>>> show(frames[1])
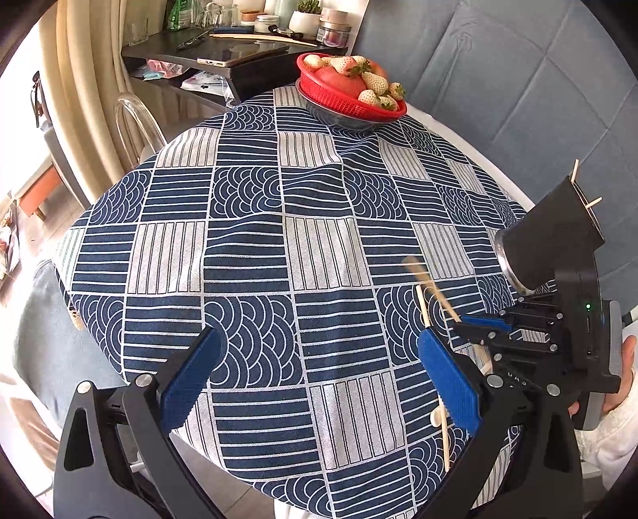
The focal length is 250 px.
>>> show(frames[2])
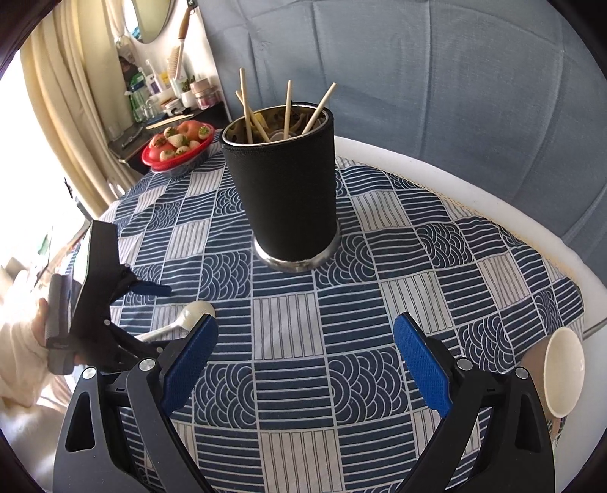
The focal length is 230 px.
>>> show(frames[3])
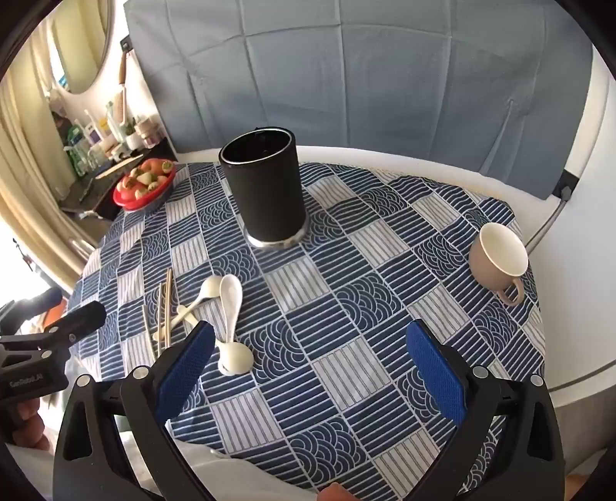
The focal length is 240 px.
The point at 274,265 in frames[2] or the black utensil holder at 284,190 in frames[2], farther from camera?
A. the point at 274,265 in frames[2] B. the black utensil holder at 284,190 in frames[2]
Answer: A. the point at 274,265 in frames[2]
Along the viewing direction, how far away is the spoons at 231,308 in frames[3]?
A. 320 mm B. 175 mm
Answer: A. 320 mm
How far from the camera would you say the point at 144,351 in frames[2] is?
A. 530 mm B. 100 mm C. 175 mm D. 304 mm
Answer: C. 175 mm
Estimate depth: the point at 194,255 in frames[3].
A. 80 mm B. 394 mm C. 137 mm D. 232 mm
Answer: B. 394 mm
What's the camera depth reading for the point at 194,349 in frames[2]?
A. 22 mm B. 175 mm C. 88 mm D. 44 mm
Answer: C. 88 mm
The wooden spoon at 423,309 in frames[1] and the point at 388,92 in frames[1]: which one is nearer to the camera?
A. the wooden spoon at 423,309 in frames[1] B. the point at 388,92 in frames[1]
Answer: A. the wooden spoon at 423,309 in frames[1]
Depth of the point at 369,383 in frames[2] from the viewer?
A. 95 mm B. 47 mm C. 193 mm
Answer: C. 193 mm
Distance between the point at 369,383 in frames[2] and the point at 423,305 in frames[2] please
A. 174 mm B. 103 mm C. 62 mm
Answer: B. 103 mm
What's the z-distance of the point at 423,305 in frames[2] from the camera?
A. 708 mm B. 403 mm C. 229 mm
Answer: C. 229 mm
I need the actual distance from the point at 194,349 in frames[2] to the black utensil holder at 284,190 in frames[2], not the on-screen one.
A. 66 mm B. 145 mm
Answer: B. 145 mm
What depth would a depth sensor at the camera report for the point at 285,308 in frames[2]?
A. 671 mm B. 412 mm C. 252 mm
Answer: C. 252 mm
